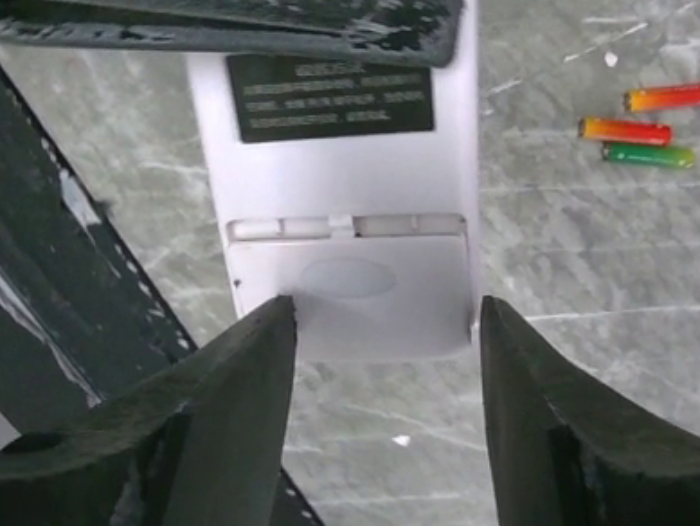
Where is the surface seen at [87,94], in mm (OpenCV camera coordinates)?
(-121, -78, 334)

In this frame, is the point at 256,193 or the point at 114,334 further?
the point at 114,334

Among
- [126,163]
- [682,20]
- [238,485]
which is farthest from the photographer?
[126,163]

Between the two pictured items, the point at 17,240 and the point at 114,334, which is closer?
the point at 17,240

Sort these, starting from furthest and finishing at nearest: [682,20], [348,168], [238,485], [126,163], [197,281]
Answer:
[197,281], [126,163], [682,20], [348,168], [238,485]

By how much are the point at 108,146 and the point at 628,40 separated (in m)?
0.250

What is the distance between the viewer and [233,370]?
0.342 ft

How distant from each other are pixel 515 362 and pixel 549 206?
265mm

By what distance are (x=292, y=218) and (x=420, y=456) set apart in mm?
318

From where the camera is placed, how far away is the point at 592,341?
1.278 ft

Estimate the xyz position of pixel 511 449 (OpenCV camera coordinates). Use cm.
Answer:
(2.3, 2.7, 10.1)

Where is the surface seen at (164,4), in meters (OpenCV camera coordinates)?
(-0.029, -0.041, 0.112)

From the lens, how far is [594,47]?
314mm

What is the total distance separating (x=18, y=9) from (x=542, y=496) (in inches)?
3.94

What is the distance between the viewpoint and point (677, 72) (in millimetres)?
318

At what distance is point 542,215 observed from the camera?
354 millimetres

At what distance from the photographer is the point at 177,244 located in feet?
1.212

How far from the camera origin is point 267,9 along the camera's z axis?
0.113m

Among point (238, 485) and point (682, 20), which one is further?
point (682, 20)

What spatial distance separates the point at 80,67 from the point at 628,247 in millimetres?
283

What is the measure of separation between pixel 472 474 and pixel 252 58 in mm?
365

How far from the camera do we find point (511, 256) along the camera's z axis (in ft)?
1.202

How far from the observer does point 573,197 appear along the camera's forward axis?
1.146 ft
